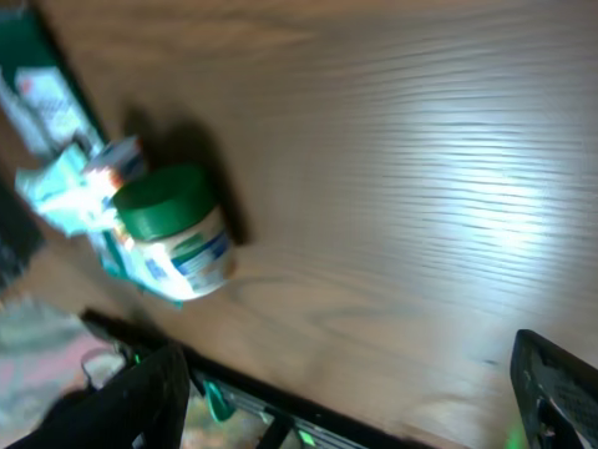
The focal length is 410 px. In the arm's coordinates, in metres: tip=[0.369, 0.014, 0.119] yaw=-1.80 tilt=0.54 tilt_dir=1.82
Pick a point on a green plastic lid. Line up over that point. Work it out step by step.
Green plastic lid: at (163, 201)
Spot straight below the gripper: (475, 143)
Gap right in the picture ~ -0.175 m
Gap up in the picture ~ -0.063 m
Picture right, in the arm's axes = (cos(yaw), sin(yaw)) = (cos(-1.80), sin(-1.80)) = (-0.227, -0.974)
Picture up, in the arm's axes = (-sin(yaw), cos(yaw)) = (0.974, -0.227)
Move = gap right * picture right + gap up * picture up = -0.175 * (-0.227, -0.974) + (-0.063) * (0.974, -0.227) = (-0.022, 0.185) m
Target = tip + move = (0.369, 0.014) + (-0.022, 0.185) = (0.347, 0.199) m
Length of the move = sqrt((-0.022)**2 + 0.185**2) = 0.186 m
Lined up before the move (within 0.02 m)? 0.186 >= 0.02, so no
